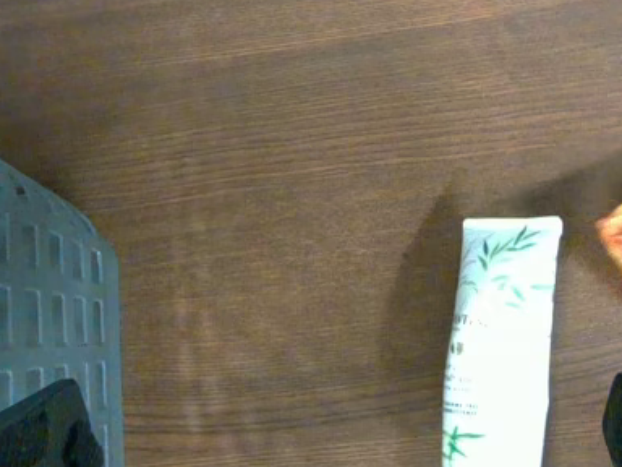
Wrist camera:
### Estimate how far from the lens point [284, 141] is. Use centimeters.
About 39 cm

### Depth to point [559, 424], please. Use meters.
About 0.32 m

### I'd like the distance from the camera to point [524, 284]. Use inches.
About 12 in

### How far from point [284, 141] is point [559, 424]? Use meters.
About 0.26 m

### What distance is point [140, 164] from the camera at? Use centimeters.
About 41 cm

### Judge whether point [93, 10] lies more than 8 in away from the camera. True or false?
True

